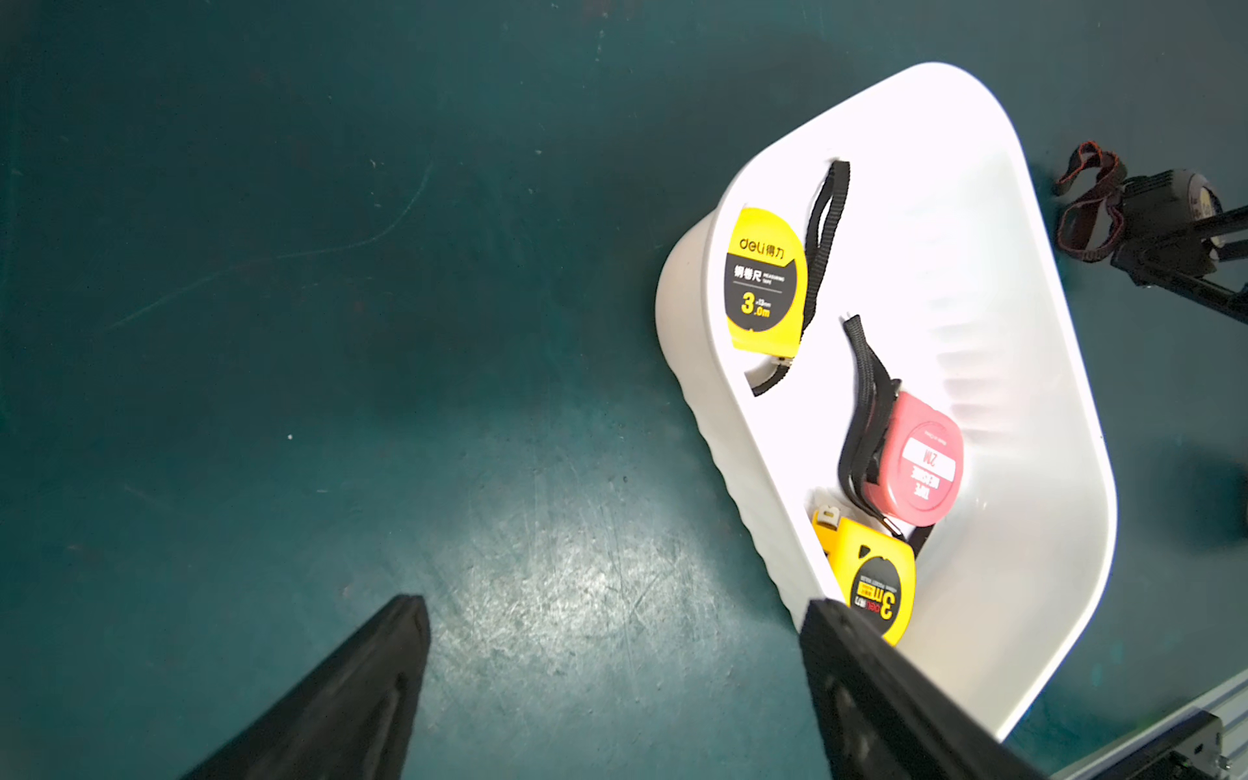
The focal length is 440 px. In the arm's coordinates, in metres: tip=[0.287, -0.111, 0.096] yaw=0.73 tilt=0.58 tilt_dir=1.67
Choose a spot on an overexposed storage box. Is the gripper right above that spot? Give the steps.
Overexposed storage box: at (942, 269)
Spot straight below the gripper: (540, 511)
Error right in the image: about 0.191 m
Error up in the image: about 0.100 m
Image right, in the arm's axes = (cos(yaw), sin(yaw)) = (cos(0.73), sin(0.73)) = (0.745, 0.667)
Image up, in the arm's axes = (-sin(yaw), cos(yaw)) = (-0.667, 0.745)
Move = error right * image right + error up * image up = 0.191 * (0.745, 0.667) + 0.100 * (-0.667, 0.745) = (0.076, 0.202) m
Target = tip + move = (0.287, -0.111) + (0.076, 0.202) = (0.363, 0.091) m
Distance to move = sqrt(0.076^2 + 0.202^2) = 0.216 m
Lined up (within 0.02 m)? 0.216 >= 0.02, so no
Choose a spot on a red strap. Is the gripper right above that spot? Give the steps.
Red strap: at (1076, 223)
Spot straight below the gripper: (540, 511)
Error right in the image: about 0.341 m
Error up in the image: about 0.141 m
Image right, in the arm's axes = (cos(yaw), sin(yaw)) = (cos(0.73), sin(0.73)) = (0.745, 0.667)
Image up, in the arm's axes = (-sin(yaw), cos(yaw)) = (-0.667, 0.745)
Move = error right * image right + error up * image up = 0.341 * (0.745, 0.667) + 0.141 * (-0.667, 0.745) = (0.160, 0.332) m
Target = tip + move = (0.287, -0.111) + (0.160, 0.332) = (0.447, 0.221) m
Distance to move = sqrt(0.160^2 + 0.332^2) = 0.369 m
Lined up (within 0.02 m)? 0.369 >= 0.02, so no
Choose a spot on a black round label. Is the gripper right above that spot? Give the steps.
Black round label: at (760, 285)
Spot straight below the gripper: (540, 511)
Error right in the image: about 0.082 m
Error up in the image: about 0.085 m
Image right, in the arm's axes = (cos(yaw), sin(yaw)) = (cos(0.73), sin(0.73)) = (0.745, 0.667)
Image up, in the arm's axes = (-sin(yaw), cos(yaw)) = (-0.667, 0.745)
Move = error right * image right + error up * image up = 0.082 * (0.745, 0.667) + 0.085 * (-0.667, 0.745) = (0.004, 0.118) m
Target = tip + move = (0.287, -0.111) + (0.004, 0.118) = (0.291, 0.007) m
Distance to move = sqrt(0.004^2 + 0.118^2) = 0.118 m
Lined up (within 0.02 m)? 0.118 >= 0.02, so no
